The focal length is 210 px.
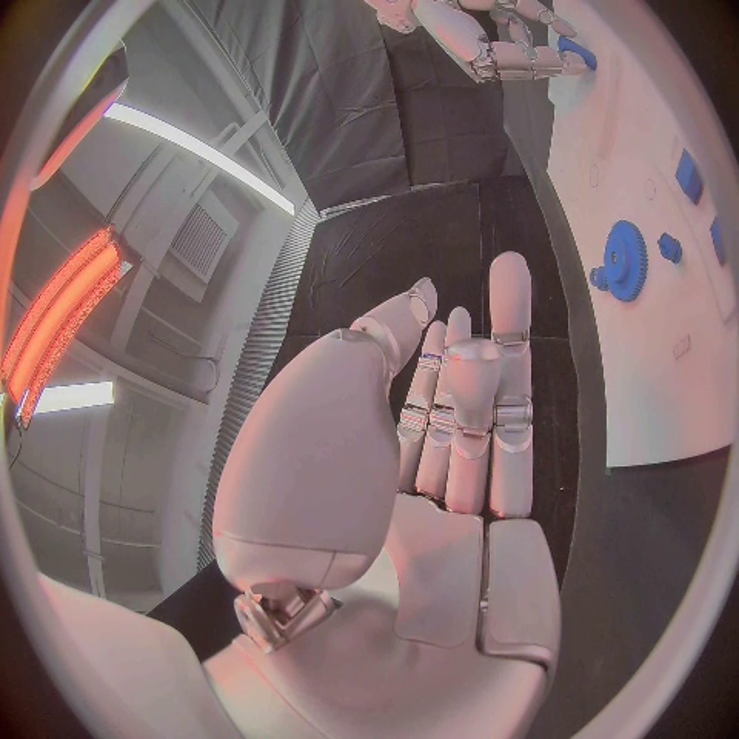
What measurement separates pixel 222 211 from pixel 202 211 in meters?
0.241

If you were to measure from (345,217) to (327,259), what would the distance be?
1.029 feet

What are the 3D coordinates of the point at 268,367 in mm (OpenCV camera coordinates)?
(-573, -14, 1063)

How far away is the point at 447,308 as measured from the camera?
2.435 feet

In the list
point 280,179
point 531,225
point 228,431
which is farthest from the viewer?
point 280,179

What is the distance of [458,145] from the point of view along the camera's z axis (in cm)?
80.0

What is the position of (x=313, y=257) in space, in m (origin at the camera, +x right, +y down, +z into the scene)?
(-0.384, -0.578, 1.237)

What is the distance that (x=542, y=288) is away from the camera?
0.620m

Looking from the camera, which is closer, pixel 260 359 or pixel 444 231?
pixel 444 231

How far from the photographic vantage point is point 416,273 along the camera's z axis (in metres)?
0.851

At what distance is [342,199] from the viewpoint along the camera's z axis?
119.3 cm

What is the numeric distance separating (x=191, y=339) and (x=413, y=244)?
1844 mm

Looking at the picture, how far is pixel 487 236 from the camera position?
0.768m

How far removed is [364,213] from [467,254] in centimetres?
72.5

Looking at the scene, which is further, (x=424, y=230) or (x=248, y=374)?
(x=248, y=374)

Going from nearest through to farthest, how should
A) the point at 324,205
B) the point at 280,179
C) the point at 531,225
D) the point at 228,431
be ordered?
the point at 531,225
the point at 228,431
the point at 324,205
the point at 280,179

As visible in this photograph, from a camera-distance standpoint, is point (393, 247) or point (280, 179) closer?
point (393, 247)

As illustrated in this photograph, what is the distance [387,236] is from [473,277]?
49.9 centimetres

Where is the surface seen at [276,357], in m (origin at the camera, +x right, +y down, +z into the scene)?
(-0.522, -0.053, 1.056)

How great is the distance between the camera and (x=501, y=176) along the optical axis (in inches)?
33.14

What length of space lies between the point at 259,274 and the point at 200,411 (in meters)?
0.967

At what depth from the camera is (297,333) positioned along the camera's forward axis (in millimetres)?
1041

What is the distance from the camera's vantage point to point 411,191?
3.500ft
